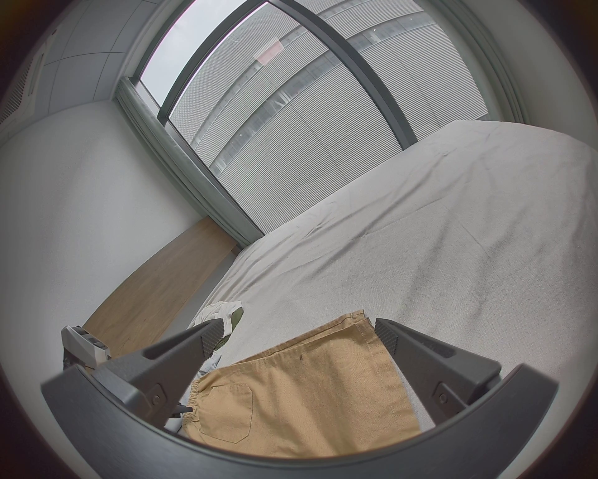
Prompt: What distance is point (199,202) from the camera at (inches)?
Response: 50.2 inches.

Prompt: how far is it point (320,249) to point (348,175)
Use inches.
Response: 30.6 inches.

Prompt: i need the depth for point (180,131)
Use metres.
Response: 1.134 metres.

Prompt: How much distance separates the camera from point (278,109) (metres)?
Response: 0.937 metres.

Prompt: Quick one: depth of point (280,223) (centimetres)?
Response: 139.4 centimetres.

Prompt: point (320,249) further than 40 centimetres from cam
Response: Yes.

